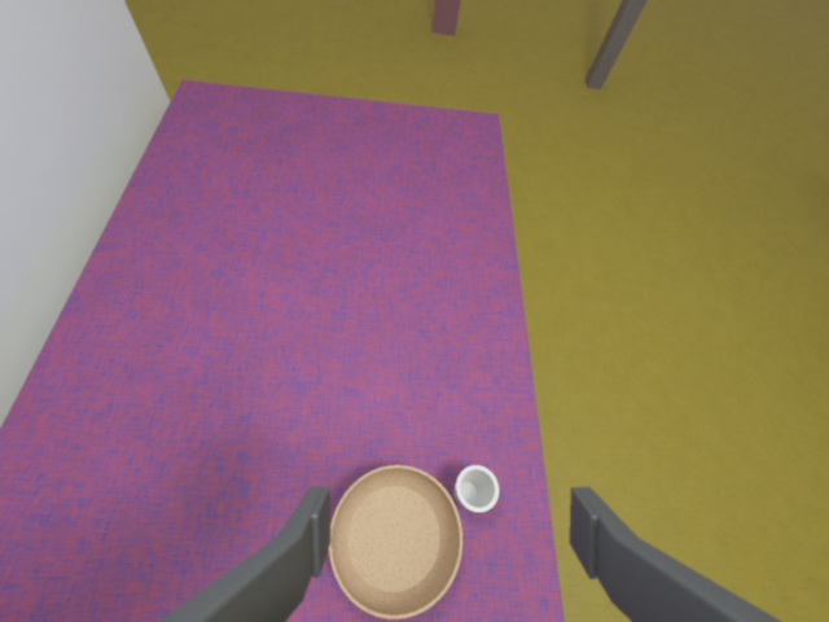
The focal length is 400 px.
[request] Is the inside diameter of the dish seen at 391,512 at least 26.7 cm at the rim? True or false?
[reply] False
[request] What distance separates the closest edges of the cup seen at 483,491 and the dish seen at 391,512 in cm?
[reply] 0.6
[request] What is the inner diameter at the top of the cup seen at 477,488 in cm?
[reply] 3.8
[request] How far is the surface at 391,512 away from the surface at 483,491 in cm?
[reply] 10.7
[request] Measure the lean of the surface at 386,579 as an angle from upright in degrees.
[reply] 90
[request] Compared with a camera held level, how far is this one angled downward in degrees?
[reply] 60
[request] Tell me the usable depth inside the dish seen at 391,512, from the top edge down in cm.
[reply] 4.1
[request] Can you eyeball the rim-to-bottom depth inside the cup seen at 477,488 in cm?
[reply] 5.4
